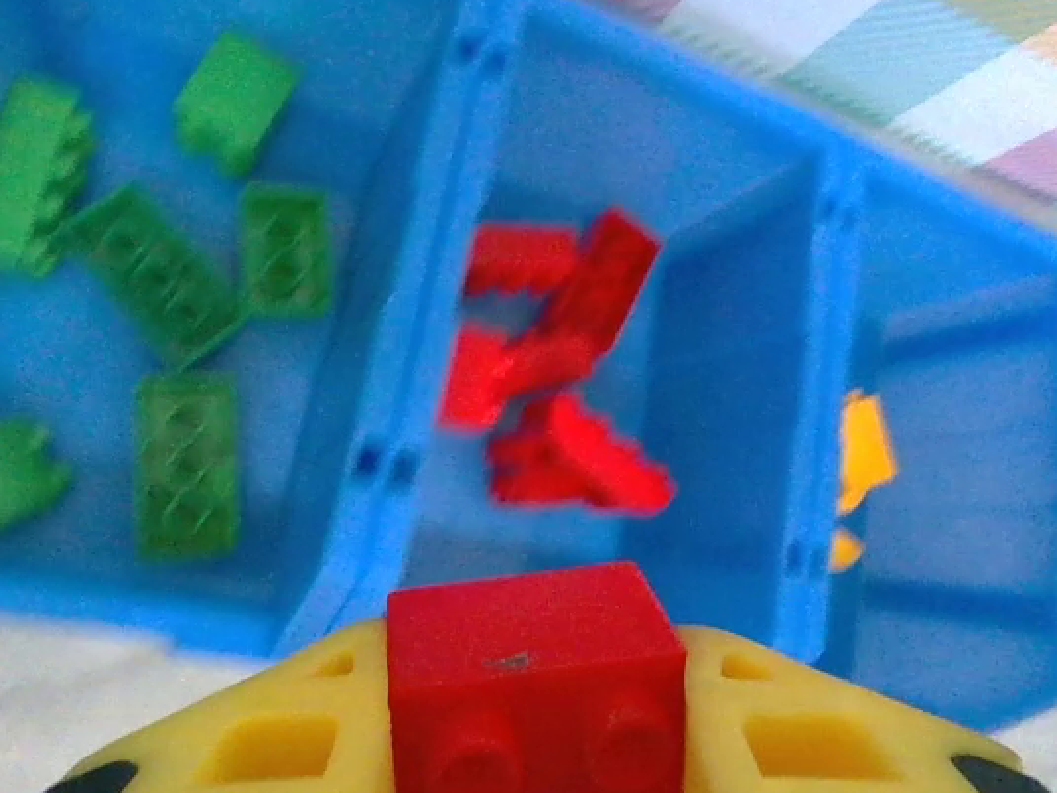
In a horizontally flipped, selfie-style version of this photo, is the green lego located at (235,95) on the left or right?
a) right b) left
a
Is the green lego located at (235,95)'s pixel x-coordinate less than half the image width?
a) yes b) no
a
Viewing this photo on a small screen that starts at the top and scrolls down, which of the red lego located at (537,685) or the green lego located at (235,95) comes into view last?
a) the red lego b) the green lego
a
When handing tools across in bottom-to-top image order, which of the red lego located at (537,685) or the green lego located at (235,95) passes over first?
a) the green lego b) the red lego
b
